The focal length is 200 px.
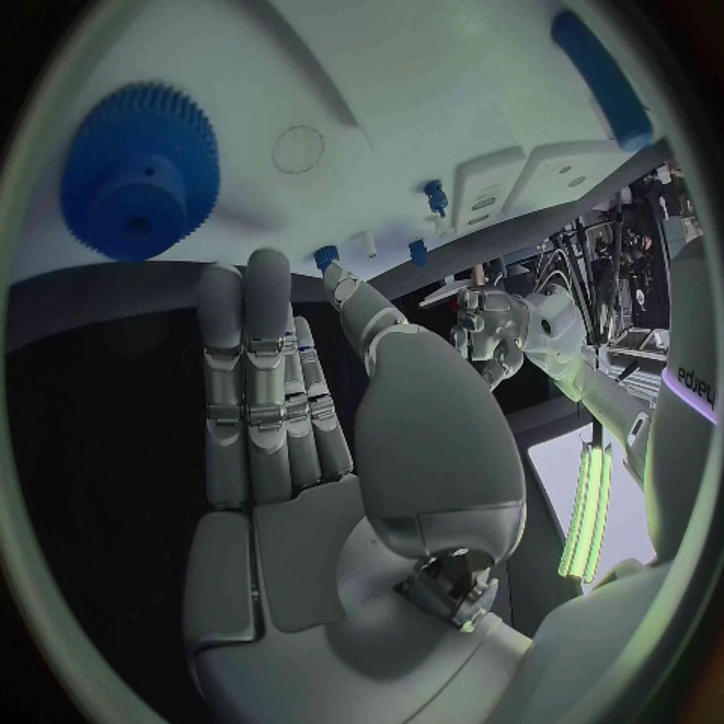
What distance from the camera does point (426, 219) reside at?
0.172 meters

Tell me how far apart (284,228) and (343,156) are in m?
0.056

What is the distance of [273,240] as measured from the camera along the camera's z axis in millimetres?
124

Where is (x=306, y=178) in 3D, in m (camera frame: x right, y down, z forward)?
(-0.024, -0.073, 0.085)

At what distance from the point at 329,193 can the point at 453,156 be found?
7.9 cm

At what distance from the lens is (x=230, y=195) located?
0.234 ft

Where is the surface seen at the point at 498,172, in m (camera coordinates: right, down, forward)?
(0.100, -0.106, 0.098)

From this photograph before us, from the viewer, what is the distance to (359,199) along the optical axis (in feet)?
0.385

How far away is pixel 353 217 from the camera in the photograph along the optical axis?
13.7 centimetres

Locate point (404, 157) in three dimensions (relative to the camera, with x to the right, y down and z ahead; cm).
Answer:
(2.7, -9.0, 8.9)

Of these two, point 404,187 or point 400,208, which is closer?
point 404,187

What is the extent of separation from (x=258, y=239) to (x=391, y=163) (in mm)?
89

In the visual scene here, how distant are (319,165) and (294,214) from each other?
36 mm

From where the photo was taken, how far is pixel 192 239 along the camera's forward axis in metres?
0.081

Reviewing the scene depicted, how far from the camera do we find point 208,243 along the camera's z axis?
0.092m

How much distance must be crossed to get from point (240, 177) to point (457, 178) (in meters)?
0.138

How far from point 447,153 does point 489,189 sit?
0.062m

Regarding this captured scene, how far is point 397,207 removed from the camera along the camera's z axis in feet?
0.460

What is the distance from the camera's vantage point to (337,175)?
0.090 metres

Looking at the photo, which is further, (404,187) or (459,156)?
(404,187)

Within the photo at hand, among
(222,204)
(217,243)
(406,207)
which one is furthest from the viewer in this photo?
(406,207)

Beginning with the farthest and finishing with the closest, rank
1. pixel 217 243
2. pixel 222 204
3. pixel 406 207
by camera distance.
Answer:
pixel 406 207
pixel 217 243
pixel 222 204

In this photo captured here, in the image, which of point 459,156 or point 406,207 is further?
point 406,207
